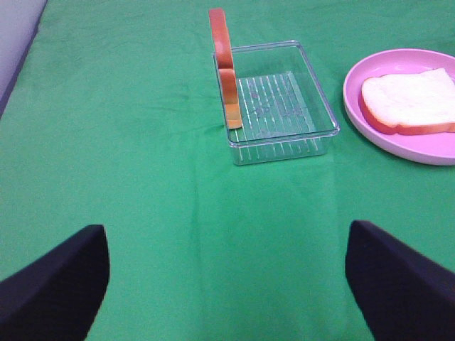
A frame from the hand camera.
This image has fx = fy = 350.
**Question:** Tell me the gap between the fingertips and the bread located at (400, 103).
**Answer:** 16.8 inches

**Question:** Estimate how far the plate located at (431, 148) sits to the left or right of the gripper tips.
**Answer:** 10.3 inches to the right

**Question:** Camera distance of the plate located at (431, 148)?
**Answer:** 17.4 inches

